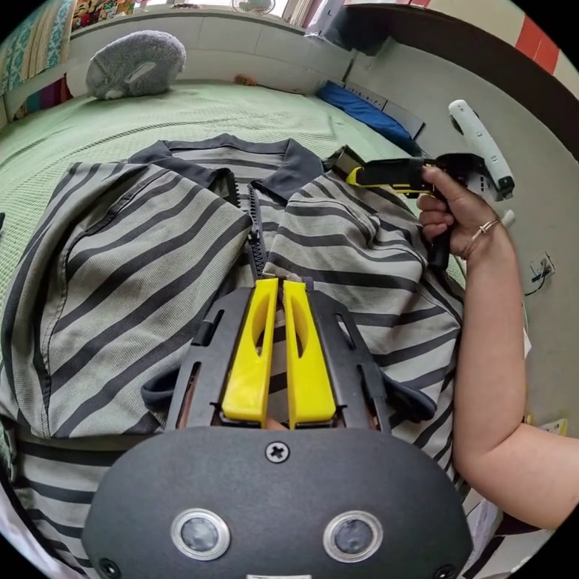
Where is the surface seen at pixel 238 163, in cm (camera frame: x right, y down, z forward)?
(-7.2, -18.5, 26.6)

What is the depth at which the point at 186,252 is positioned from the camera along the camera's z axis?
0.173 metres

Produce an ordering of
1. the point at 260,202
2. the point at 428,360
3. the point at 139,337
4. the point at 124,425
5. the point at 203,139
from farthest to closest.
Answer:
the point at 203,139 → the point at 260,202 → the point at 428,360 → the point at 139,337 → the point at 124,425

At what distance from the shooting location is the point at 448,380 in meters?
0.188

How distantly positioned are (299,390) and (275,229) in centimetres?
18.1

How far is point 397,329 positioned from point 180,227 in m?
0.236

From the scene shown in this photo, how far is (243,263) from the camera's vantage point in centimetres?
18.6

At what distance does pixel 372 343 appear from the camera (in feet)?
0.571

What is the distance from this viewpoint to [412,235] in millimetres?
245

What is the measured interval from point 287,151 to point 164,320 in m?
0.329

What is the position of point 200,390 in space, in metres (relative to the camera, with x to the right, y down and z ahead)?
(-0.031, 0.036, 0.064)

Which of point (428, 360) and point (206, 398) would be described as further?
point (428, 360)

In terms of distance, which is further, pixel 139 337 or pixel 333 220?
pixel 333 220

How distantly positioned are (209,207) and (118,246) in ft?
0.311

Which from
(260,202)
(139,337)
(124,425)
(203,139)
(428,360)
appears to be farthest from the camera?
(203,139)

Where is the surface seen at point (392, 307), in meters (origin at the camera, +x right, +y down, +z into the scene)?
(0.099, 0.017, 0.185)

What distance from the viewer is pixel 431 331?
0.660 feet

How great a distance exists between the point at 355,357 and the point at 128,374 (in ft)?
0.485

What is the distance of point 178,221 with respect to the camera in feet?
0.599

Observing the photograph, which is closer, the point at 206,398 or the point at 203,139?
the point at 206,398

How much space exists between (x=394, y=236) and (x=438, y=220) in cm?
6.1

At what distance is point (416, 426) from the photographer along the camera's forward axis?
6.05 inches

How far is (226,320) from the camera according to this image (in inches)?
3.65
